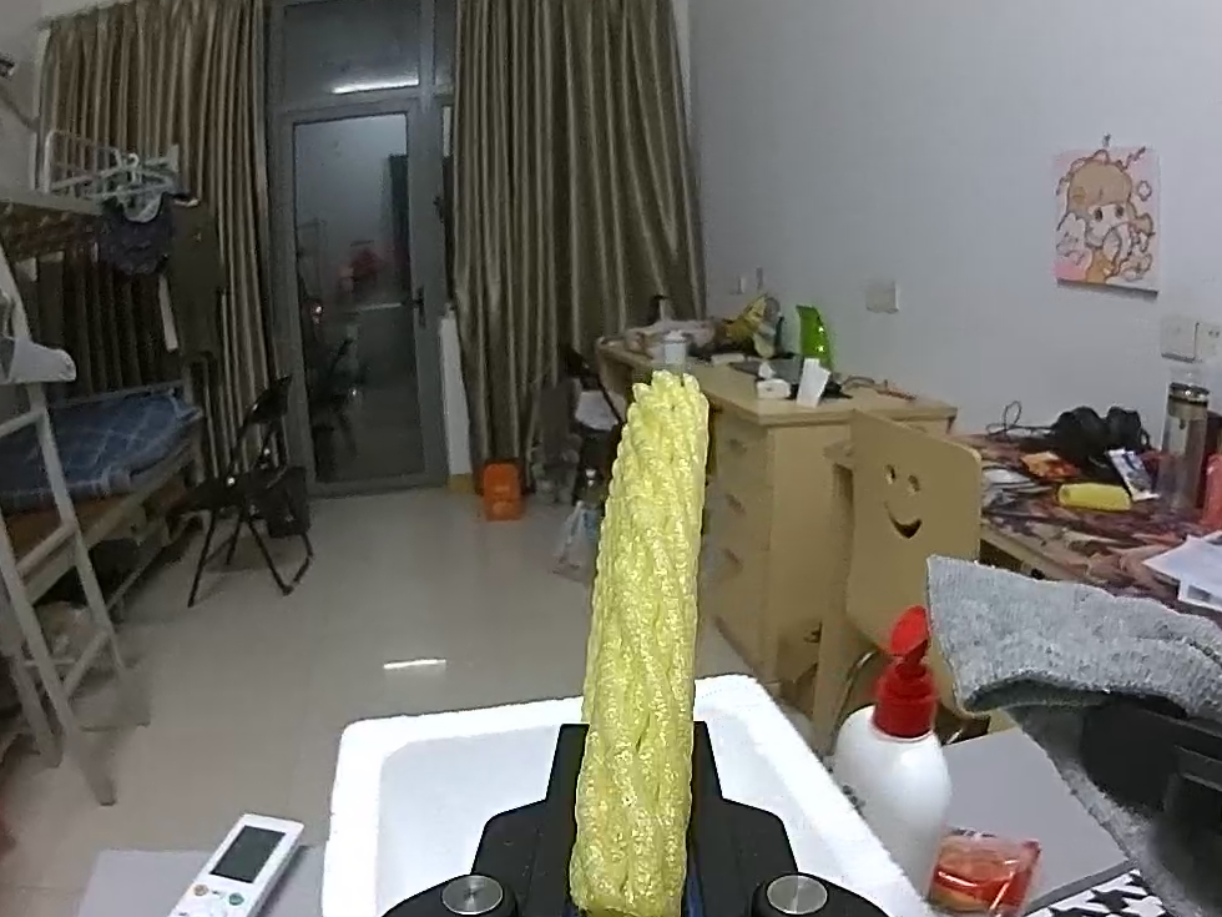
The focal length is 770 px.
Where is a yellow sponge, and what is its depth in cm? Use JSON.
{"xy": [634, 796], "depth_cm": 7.9}
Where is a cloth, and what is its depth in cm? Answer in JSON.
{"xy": [577, 210], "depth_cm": 342.5}
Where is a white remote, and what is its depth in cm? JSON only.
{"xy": [232, 886], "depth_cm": 37.0}
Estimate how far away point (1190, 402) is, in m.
0.98
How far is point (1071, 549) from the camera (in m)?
0.91
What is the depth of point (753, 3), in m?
2.57
